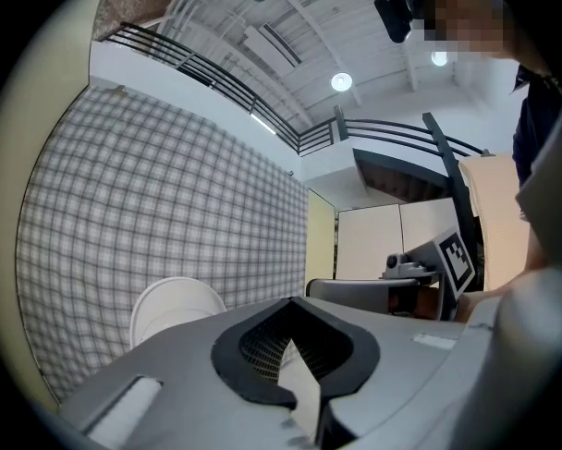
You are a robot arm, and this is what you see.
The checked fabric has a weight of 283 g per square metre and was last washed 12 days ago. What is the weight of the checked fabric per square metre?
The checked fabric weighs 283 g per square metre.
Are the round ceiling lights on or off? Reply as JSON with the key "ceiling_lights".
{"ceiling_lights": "on"}
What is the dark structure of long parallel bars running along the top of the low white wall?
A railing
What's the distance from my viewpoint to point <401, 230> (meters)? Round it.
around 1.4 m
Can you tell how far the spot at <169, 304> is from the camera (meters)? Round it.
around 0.3 m
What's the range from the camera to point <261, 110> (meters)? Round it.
around 2.0 m
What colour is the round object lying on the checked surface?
The round object is white.
